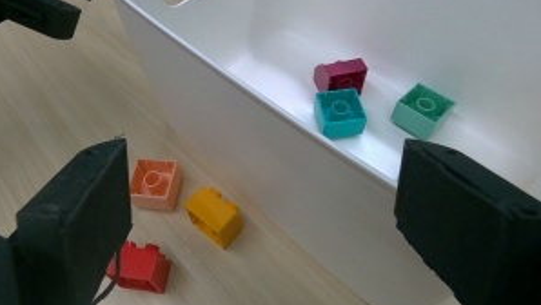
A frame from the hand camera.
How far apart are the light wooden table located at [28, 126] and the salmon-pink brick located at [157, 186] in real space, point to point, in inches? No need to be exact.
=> Roughly 6 in
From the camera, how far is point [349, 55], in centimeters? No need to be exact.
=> Roughly 36 cm
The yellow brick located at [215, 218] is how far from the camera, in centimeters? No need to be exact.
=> Roughly 25 cm
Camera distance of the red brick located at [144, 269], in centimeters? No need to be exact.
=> Roughly 23 cm
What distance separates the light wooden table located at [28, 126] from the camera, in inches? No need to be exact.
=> Roughly 13 in
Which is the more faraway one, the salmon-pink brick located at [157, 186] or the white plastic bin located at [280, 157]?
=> The salmon-pink brick
